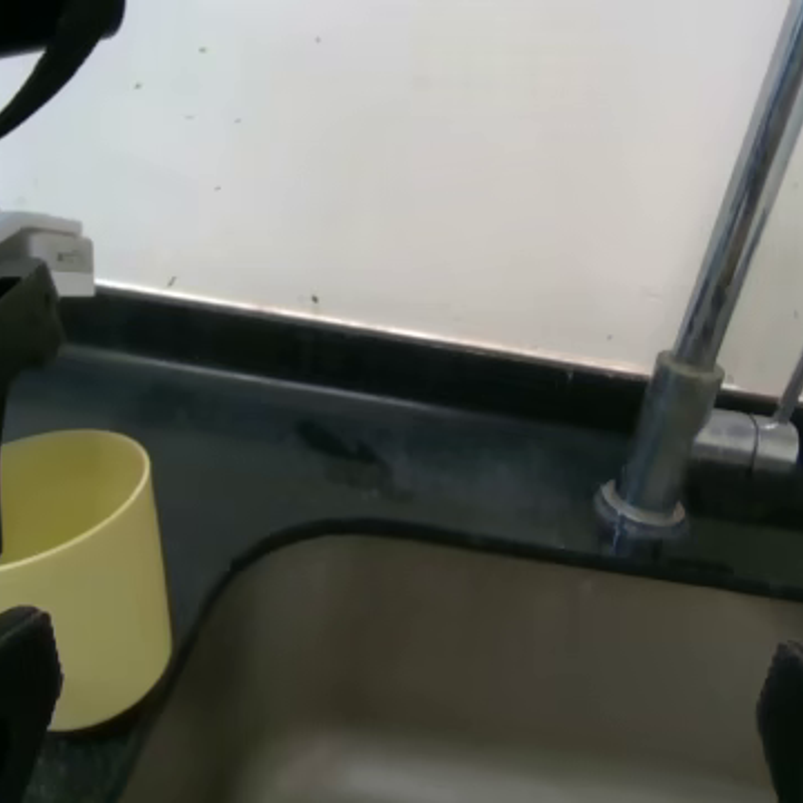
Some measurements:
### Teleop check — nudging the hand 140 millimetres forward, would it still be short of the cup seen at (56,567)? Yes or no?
No.

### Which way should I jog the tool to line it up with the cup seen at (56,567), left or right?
Left, I think.

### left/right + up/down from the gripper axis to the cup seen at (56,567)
Shift 102 millimetres left and 61 millimetres down.

